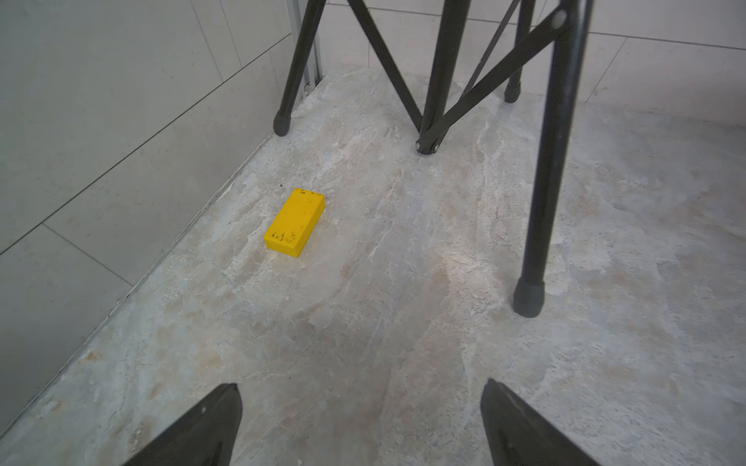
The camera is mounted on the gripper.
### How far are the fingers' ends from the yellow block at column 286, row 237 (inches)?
5.8 in

